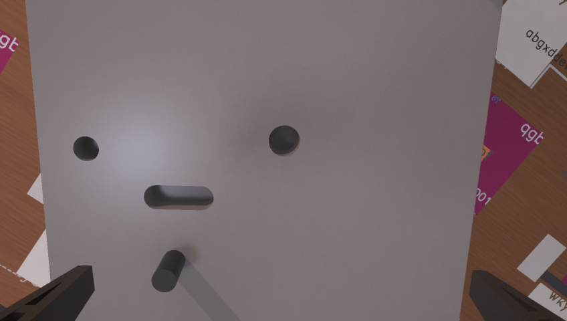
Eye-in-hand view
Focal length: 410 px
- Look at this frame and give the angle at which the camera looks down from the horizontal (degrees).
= 78
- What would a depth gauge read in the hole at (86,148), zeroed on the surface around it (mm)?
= 14
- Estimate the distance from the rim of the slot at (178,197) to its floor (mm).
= 14
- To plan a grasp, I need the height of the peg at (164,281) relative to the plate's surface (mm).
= 21
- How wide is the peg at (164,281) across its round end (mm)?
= 11
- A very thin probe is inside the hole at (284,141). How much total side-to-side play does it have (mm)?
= 15
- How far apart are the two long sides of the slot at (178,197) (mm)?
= 12
